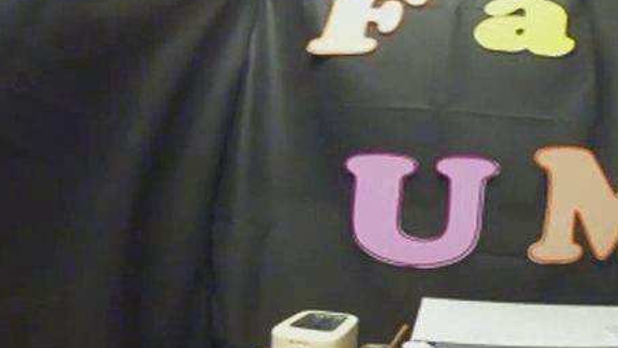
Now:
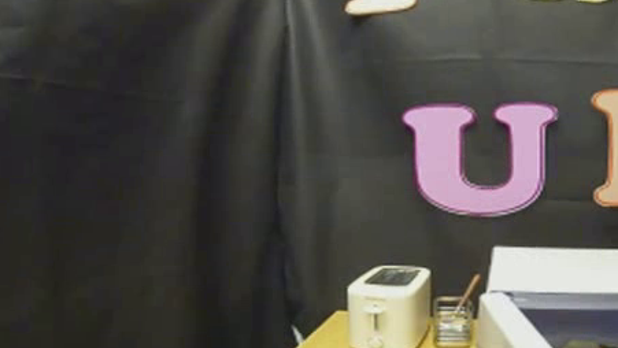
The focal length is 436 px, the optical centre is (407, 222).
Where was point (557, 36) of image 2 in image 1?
[509, 89]
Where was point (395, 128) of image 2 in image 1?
[337, 173]
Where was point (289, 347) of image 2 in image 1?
out of view
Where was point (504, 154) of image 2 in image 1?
[442, 206]
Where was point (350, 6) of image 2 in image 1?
[312, 45]
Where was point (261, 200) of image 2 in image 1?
[196, 233]
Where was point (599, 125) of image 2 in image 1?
[539, 182]
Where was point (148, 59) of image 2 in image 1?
[105, 76]
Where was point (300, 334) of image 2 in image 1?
out of view
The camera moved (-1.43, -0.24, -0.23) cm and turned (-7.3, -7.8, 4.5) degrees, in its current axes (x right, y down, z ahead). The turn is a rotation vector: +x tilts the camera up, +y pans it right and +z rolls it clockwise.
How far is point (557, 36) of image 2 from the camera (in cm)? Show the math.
Match in image 1: (509, 89)
Lens distortion: too large to triangulate
Estimated depth: about 76.7 cm
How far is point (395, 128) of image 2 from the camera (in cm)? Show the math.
Match in image 1: (337, 173)
Lens distortion: too large to triangulate
Estimated depth: about 88.2 cm
